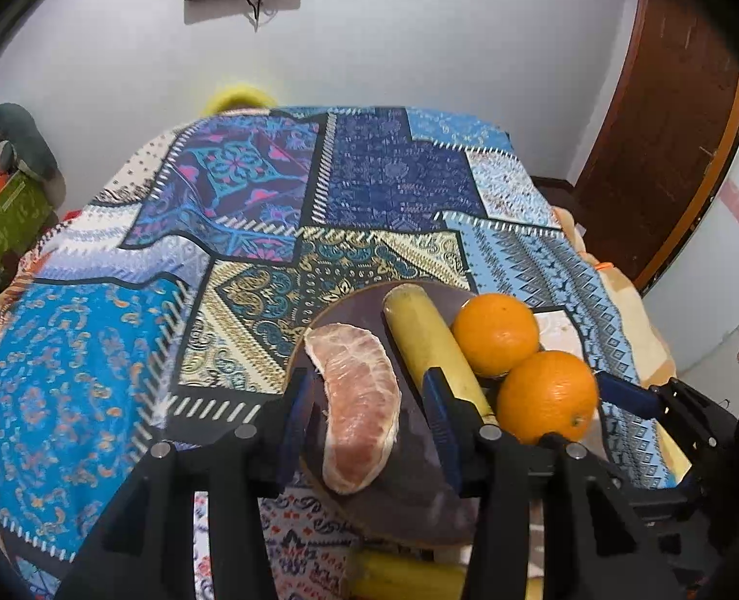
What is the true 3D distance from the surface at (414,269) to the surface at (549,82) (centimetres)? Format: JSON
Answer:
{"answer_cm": 167.5}
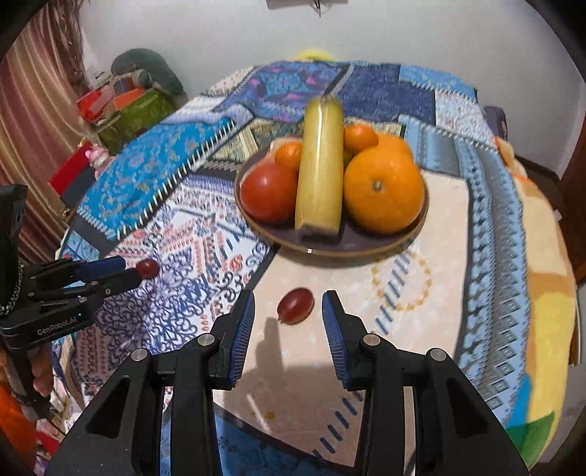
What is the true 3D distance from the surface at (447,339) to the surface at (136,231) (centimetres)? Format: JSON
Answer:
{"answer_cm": 31.6}
